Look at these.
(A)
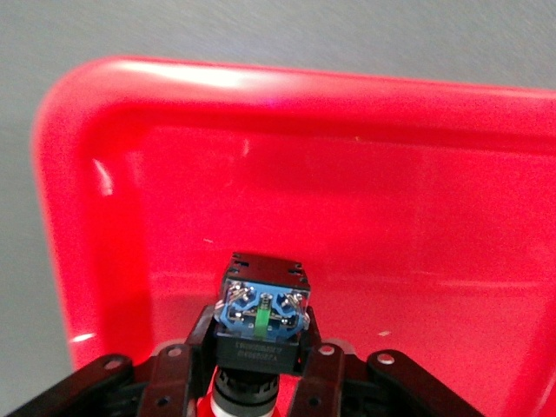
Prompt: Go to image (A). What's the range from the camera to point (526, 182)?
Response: 14.2 centimetres.

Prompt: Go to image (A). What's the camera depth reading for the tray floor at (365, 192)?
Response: 14.8 centimetres.

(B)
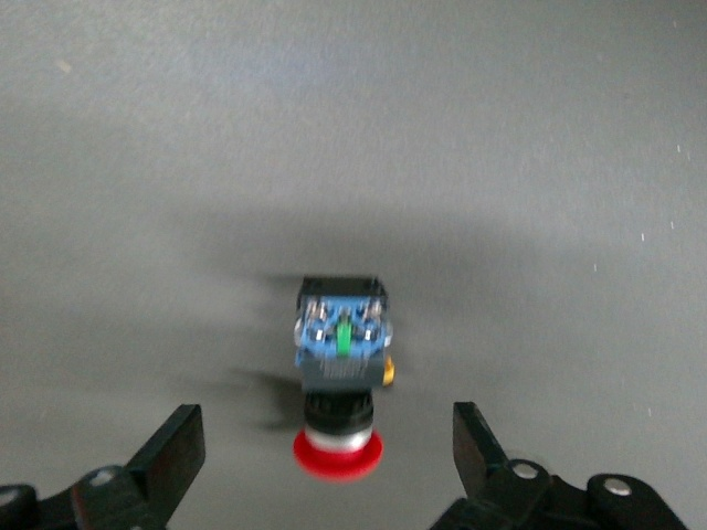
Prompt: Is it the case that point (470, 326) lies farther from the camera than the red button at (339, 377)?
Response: Yep.

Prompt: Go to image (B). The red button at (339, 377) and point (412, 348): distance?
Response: 4.7 centimetres.

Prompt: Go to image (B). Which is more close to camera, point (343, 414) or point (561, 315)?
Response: Point (343, 414).

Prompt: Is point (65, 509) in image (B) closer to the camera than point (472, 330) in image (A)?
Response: Yep.

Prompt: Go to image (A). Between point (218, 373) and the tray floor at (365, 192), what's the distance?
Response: 9.6 centimetres.

